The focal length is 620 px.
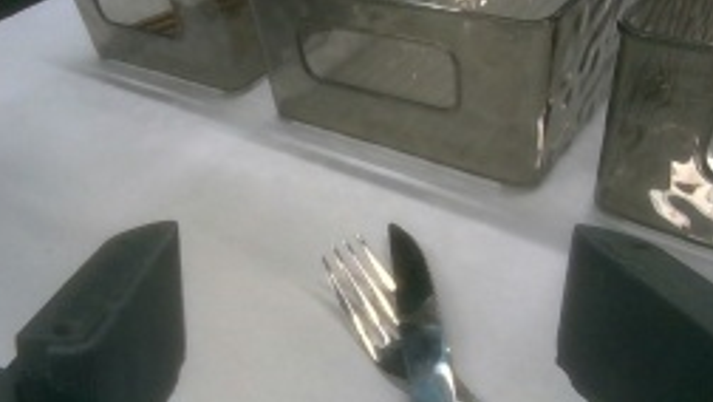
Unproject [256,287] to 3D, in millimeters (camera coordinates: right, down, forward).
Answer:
(-41, 35, 244)

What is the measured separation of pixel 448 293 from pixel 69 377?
181 millimetres

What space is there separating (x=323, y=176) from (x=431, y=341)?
0.377 feet

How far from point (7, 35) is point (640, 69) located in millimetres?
482

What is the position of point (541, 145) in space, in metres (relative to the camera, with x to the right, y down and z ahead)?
(0.074, -0.022, 0.254)

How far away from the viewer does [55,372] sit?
0.202 ft

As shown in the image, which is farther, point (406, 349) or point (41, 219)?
point (41, 219)

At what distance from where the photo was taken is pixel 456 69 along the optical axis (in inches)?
9.73

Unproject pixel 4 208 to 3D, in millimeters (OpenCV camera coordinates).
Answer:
(-183, 4, 307)

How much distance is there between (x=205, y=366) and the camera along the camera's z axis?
21.7 cm

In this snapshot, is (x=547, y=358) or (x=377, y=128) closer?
(x=547, y=358)

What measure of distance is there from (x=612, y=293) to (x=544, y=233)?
162 millimetres

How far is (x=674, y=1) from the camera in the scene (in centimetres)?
23.9

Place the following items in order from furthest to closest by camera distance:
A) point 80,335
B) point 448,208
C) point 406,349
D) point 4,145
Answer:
1. point 4,145
2. point 448,208
3. point 406,349
4. point 80,335

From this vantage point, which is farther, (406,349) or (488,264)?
(488,264)

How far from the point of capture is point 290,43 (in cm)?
29.9

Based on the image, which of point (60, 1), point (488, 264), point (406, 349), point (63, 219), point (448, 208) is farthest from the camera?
point (60, 1)

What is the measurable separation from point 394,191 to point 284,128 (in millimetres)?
83

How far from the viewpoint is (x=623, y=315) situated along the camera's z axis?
88 millimetres

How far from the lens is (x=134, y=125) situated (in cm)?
35.5

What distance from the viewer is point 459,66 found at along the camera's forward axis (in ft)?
0.807

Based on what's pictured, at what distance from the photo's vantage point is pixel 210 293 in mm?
245
